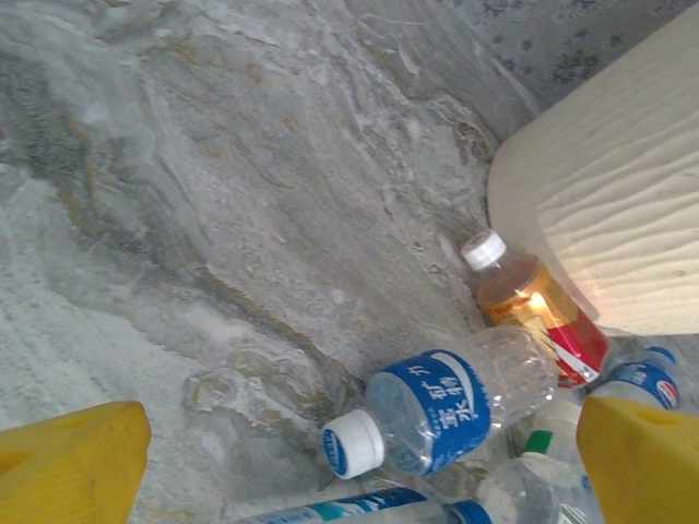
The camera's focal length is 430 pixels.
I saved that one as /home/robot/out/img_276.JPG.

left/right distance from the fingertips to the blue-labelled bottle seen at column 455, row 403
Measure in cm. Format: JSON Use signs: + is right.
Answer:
{"right_cm": 5.2}
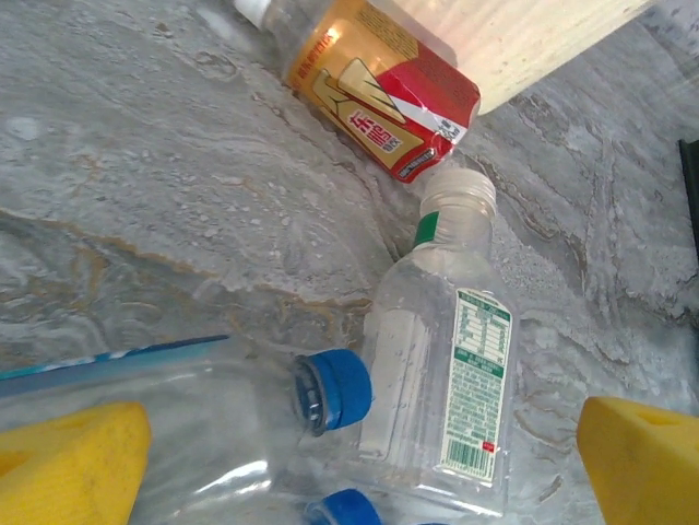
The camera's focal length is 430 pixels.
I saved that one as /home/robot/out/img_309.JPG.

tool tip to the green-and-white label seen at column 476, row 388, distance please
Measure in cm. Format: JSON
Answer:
{"result_cm": 9.0}
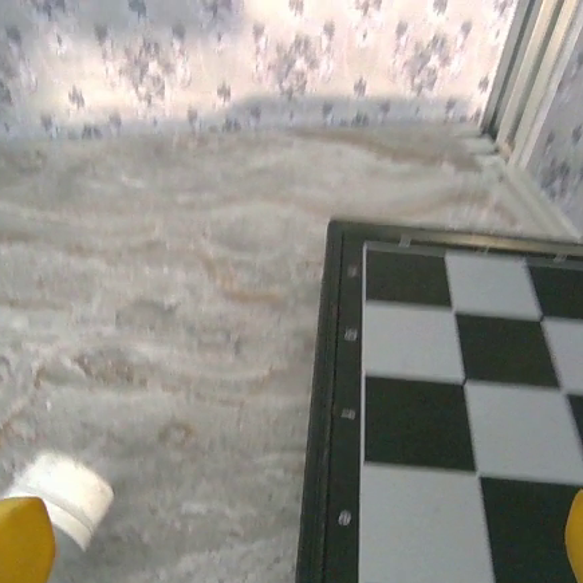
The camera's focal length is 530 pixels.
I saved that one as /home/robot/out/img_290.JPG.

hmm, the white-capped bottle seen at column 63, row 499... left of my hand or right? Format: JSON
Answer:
{"result": "left"}
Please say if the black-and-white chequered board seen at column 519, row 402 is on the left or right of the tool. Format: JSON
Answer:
{"result": "right"}
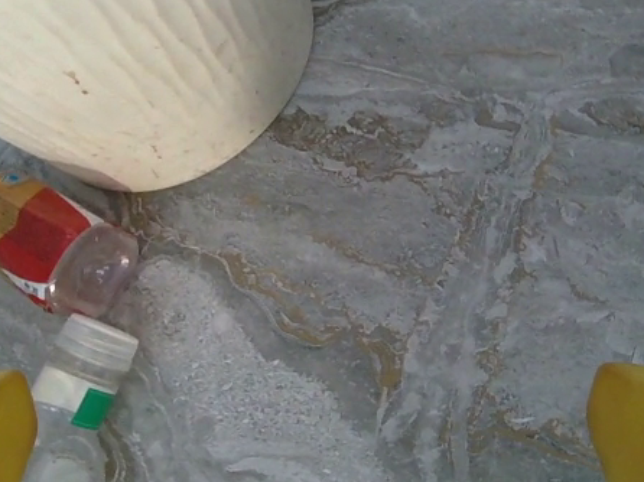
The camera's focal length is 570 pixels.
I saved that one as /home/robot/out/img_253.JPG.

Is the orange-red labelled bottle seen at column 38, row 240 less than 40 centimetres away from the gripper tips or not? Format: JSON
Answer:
{"result": true}
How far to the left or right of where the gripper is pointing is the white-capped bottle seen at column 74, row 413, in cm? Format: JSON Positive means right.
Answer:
{"right_cm": -11.4}
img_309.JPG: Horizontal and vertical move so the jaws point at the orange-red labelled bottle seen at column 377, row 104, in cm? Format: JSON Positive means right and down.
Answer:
{"right_cm": 0.8, "down_cm": -5.1}
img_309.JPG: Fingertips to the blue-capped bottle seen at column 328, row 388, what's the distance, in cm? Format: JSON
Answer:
{"result_cm": 6.8}
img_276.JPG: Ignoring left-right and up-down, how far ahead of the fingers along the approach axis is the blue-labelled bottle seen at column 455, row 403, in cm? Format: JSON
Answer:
{"result_cm": 10.8}
